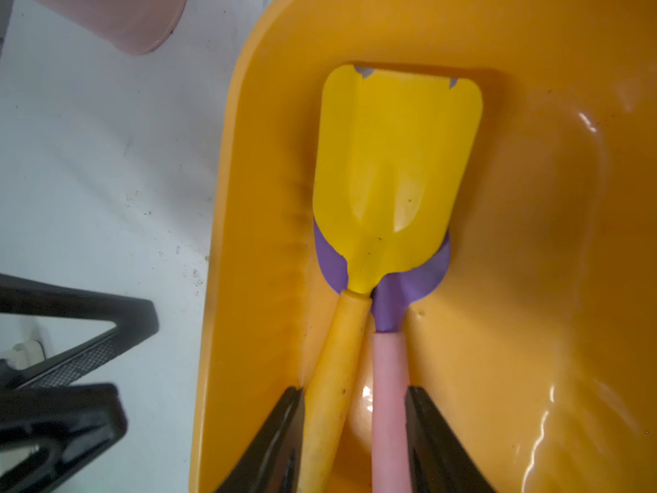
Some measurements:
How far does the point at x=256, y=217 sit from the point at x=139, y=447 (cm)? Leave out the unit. 23.4
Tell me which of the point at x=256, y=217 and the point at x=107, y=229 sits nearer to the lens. point at x=256, y=217
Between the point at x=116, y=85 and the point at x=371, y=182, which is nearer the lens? point at x=371, y=182
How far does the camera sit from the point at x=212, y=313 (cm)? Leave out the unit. 11.3
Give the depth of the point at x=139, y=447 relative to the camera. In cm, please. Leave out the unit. 23.6
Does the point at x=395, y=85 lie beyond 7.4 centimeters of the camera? Yes.
